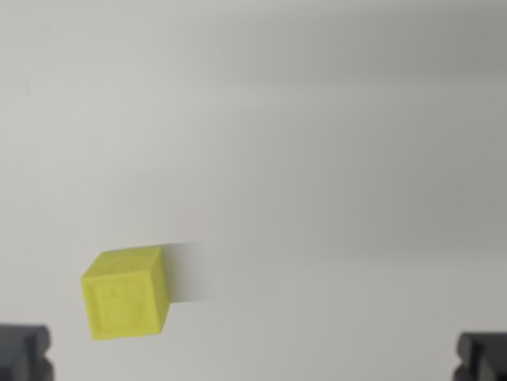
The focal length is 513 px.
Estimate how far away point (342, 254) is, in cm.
44.7
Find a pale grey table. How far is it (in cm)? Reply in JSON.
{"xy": [331, 112], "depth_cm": 41.5}
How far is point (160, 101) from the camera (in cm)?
41.1
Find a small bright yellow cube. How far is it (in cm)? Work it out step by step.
Location: (127, 291)
Edge pixels: (119, 250), (133, 336)
Apparent size = √((133 - 119)² + (336 - 250)²) = 87 px
Real size ≈ 7.3 cm
Distance from the camera = focal length · real size / apparent size = 513 · 7.3 / 87 = 43.0 cm
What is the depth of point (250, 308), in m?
0.460
